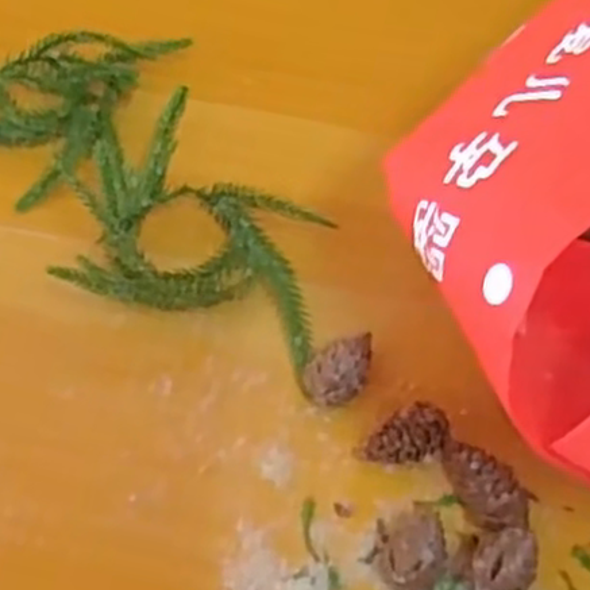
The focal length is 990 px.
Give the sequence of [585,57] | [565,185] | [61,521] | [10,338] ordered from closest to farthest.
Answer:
1. [565,185]
2. [585,57]
3. [61,521]
4. [10,338]

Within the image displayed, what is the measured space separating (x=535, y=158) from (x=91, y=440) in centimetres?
20.6

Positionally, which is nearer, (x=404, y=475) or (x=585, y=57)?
(x=585, y=57)

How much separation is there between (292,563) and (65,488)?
0.093 m

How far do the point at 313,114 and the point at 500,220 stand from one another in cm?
22.4

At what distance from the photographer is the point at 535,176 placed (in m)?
0.296

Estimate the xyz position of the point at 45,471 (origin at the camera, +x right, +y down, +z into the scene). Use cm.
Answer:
(-9.9, 7.0, 38.6)

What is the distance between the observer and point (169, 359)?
1.373 feet

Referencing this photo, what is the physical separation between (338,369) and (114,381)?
9.4 cm

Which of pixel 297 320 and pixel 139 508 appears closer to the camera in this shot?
pixel 139 508

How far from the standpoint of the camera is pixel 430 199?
323 millimetres

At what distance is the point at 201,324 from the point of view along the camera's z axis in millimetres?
429

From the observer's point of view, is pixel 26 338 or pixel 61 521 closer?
pixel 61 521

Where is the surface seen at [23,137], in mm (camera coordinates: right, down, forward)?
(-131, -76, 470)

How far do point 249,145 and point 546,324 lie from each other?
209 millimetres

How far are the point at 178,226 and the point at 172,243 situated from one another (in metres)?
0.010

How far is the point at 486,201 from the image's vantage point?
0.999 ft

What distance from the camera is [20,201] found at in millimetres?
456

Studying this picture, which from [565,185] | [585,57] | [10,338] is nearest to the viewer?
[565,185]

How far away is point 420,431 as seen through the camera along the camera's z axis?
15.24 inches

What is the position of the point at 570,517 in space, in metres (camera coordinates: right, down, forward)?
(0.107, 0.087, 0.393)

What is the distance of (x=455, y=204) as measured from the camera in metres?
0.314

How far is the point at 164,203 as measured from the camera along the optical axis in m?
0.450
